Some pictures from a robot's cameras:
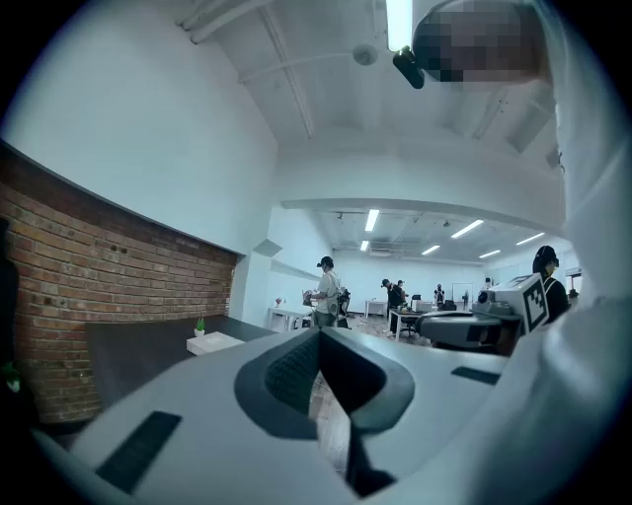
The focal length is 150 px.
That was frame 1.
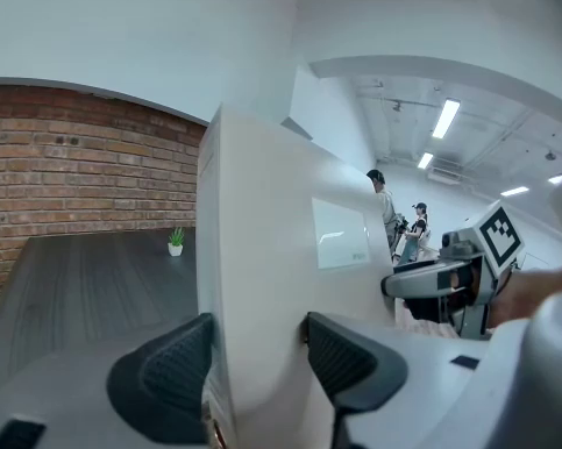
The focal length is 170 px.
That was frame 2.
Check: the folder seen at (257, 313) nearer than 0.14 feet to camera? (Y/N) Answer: N
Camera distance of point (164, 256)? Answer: 2 feet
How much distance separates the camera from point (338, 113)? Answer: 7 feet
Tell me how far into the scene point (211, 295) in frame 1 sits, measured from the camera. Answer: 4 feet
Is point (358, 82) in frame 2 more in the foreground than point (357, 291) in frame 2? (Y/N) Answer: N
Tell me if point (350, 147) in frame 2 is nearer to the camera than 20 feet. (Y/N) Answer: Y
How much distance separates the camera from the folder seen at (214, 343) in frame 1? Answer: 2 feet
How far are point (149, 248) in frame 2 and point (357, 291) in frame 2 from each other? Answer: 3 feet
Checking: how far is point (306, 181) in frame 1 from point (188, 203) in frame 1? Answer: 4 feet
